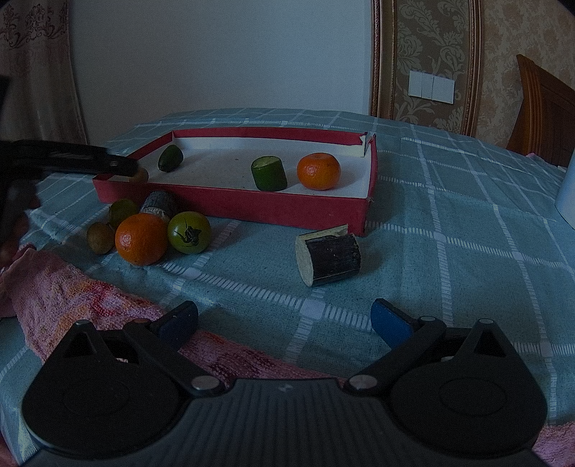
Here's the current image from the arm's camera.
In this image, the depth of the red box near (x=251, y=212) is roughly 22 cm.
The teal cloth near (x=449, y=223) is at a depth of 22 cm.
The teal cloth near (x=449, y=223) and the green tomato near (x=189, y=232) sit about 23 cm from each other.
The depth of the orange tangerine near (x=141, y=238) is 17 cm.
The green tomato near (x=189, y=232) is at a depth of 18 cm.
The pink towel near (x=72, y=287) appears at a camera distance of 14 cm.
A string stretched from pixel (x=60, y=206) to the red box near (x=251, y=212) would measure 31 cm.
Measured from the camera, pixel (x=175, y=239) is 18 cm away.
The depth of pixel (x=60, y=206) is 29 cm.
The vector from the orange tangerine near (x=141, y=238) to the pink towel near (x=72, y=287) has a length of 7 cm.
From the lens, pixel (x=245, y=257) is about 20 cm away.
